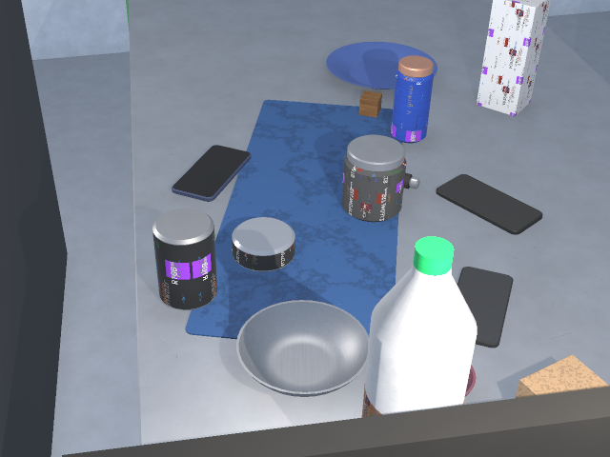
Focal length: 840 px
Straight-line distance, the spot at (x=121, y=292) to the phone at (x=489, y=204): 1.35 m.
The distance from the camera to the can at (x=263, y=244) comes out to 1.10 m.
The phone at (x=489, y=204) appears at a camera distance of 1.24 m.
